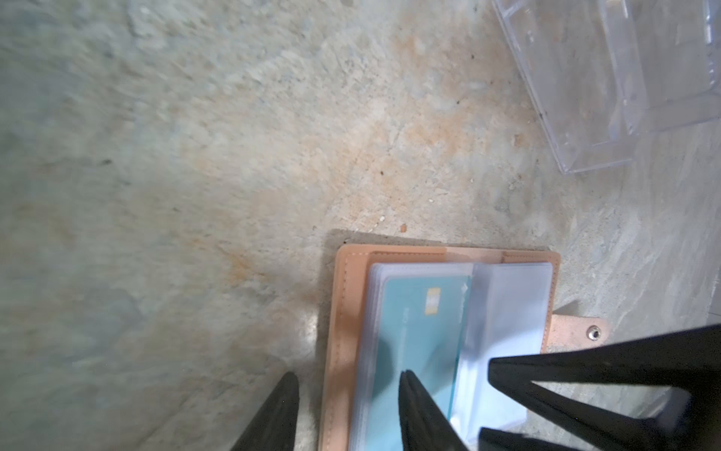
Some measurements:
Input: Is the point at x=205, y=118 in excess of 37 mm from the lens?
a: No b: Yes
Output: b
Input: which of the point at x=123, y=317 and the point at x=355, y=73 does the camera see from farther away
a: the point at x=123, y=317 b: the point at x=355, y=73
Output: b
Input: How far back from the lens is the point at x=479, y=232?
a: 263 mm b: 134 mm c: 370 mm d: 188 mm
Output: b
